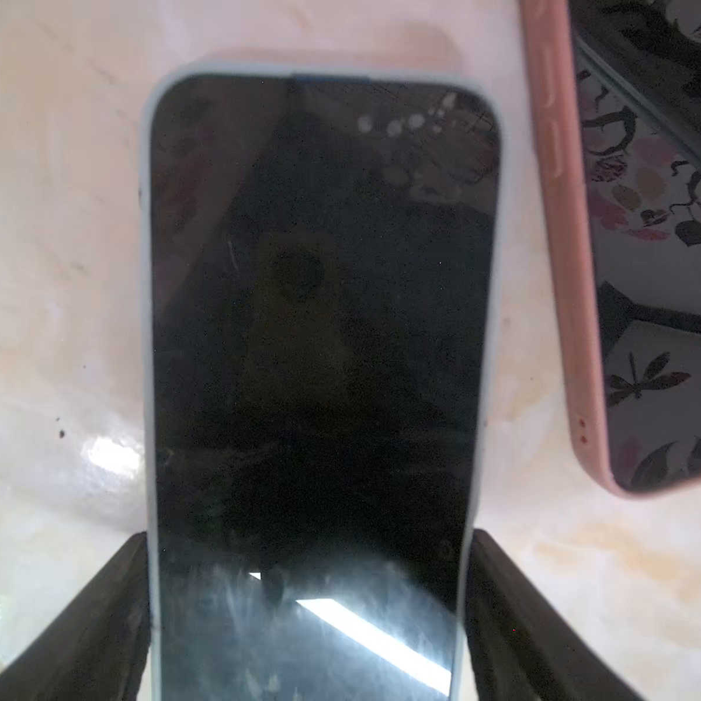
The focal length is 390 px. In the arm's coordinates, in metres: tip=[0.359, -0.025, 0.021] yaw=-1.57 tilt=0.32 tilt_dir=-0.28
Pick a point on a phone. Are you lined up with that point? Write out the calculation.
Phone: pixel (275, 556)
Where the gripper would land: (301, 557)
Error right in the image ≈ -0.007 m
Error up in the image ≈ 0.008 m
Image right, in the arm's axes = (cos(yaw), sin(yaw)) = (cos(-1.57), sin(-1.57)) = (0.001, -1.000)
Image up, in the arm's axes = (-sin(yaw), cos(yaw)) = (1.000, 0.001)
Move = error right · image right + error up · image up = -0.007 · (0.001, -1.000) + 0.008 · (1.000, 0.001) = (0.008, 0.007) m
Goal = tip + move = (0.359, -0.025) + (0.008, 0.007) = (0.367, -0.018) m
Length of the move = √(0.008² + 0.007²) = 0.011 m
Lined up (within 0.02 m)? 0.011 < 0.02, so yes
